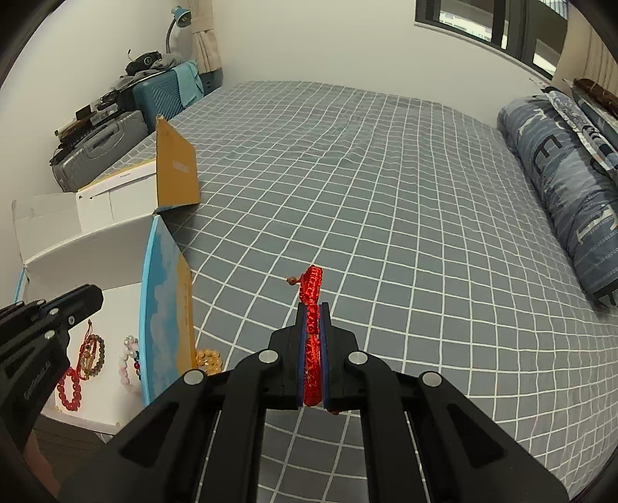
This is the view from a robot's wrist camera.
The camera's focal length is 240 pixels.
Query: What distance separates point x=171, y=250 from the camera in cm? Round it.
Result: 25
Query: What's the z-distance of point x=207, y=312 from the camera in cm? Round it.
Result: 28
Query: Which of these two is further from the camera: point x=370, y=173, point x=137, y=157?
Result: point x=137, y=157
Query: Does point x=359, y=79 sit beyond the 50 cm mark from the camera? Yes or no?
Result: Yes
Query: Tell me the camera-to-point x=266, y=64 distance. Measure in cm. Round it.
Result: 88
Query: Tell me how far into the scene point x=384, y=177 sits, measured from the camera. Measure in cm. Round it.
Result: 51
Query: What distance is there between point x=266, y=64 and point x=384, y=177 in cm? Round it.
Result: 92
